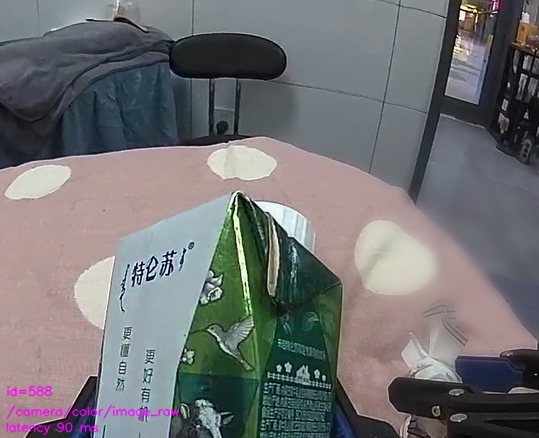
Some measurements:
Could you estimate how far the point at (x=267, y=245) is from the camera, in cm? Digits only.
8.3
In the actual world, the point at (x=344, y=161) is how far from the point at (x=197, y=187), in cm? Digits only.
102.8
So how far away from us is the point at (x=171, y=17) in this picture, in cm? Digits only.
121.3
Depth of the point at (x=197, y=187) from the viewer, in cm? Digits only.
36.8
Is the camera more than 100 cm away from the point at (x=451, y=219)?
Yep
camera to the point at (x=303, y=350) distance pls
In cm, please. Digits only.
8.3
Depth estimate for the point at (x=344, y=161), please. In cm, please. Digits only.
134.0
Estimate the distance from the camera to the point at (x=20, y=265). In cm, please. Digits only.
27.8
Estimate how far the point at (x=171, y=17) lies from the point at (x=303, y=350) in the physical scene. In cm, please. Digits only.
133.5
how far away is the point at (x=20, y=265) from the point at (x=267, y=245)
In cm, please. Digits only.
26.7
